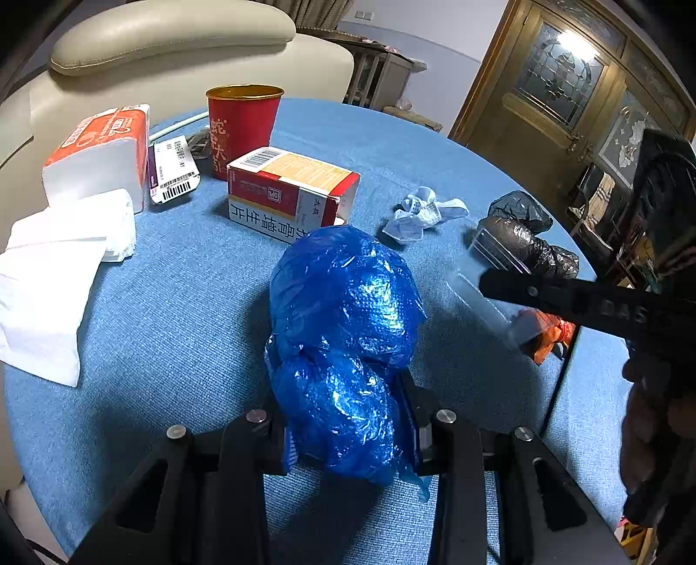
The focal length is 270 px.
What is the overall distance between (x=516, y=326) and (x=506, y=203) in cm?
12.9

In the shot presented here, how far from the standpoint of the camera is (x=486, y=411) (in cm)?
14.2

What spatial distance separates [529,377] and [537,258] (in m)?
0.11

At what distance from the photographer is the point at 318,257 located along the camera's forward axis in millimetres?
100

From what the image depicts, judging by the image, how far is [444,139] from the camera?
1.776ft

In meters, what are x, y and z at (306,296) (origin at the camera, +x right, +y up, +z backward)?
(-0.014, 0.000, -0.094)

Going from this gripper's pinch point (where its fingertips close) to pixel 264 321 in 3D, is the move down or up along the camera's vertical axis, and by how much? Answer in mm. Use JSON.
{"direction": "up", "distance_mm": 21}

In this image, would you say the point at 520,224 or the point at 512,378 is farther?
the point at 520,224

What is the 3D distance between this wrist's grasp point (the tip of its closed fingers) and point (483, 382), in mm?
97

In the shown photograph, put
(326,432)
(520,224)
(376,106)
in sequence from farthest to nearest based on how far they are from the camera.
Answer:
(376,106) > (520,224) > (326,432)

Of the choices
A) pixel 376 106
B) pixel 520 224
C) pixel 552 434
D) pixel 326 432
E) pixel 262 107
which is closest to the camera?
pixel 326 432

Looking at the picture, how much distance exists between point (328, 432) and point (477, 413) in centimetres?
11.3

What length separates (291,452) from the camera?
7.2cm

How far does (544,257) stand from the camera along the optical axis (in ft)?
0.64

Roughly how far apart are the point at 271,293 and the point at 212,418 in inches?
2.65

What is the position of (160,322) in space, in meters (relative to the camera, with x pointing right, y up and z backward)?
(-0.105, -0.014, -0.124)

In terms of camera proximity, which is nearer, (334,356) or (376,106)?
(334,356)

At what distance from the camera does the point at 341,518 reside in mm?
91

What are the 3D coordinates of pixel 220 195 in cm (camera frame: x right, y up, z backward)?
(-11.0, 8.9, -20.2)

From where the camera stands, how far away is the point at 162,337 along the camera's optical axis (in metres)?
0.12

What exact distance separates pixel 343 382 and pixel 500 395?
5.22 inches

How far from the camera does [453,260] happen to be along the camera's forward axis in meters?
0.23

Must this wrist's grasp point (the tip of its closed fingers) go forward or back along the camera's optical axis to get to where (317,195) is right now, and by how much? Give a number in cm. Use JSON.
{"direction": "forward", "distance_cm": 2.1}

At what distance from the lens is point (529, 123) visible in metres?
1.56

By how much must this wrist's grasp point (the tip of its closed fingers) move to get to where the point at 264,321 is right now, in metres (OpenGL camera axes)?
(-0.046, 0.021, -0.014)

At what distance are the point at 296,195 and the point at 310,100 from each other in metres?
0.51

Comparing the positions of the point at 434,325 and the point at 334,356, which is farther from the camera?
the point at 434,325
